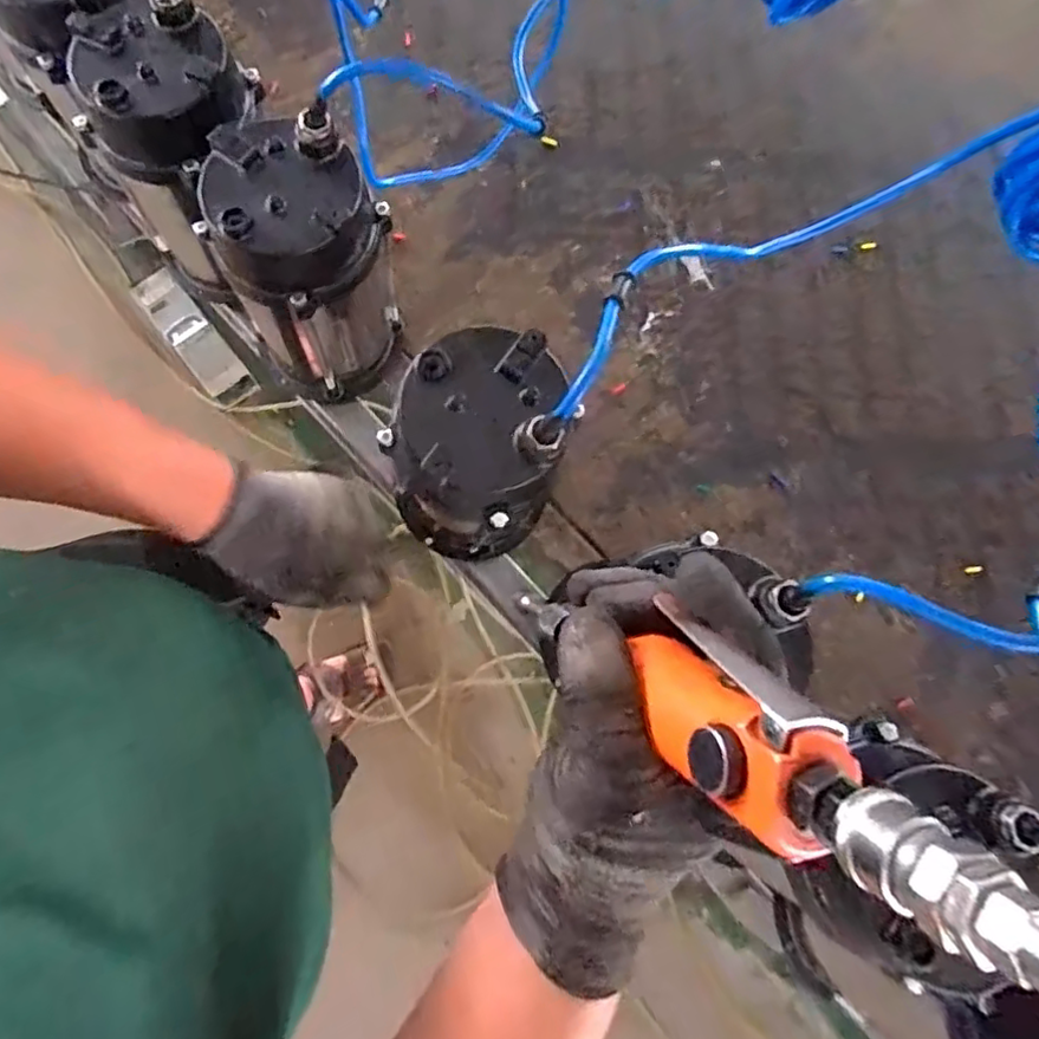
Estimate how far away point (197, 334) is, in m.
1.433
